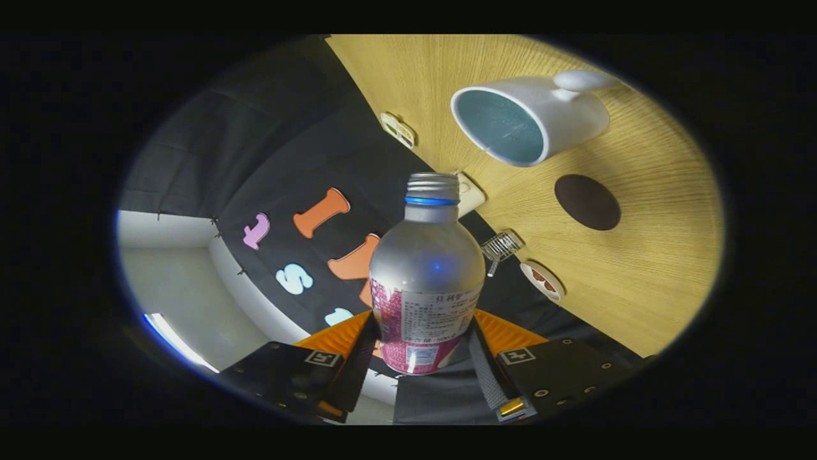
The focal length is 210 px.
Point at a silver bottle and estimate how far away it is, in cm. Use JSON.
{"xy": [426, 267], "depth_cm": 9.6}
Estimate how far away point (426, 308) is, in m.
0.099
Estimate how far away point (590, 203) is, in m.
0.191
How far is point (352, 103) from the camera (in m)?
0.770
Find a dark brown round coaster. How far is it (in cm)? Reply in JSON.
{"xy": [585, 199], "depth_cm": 19.6}
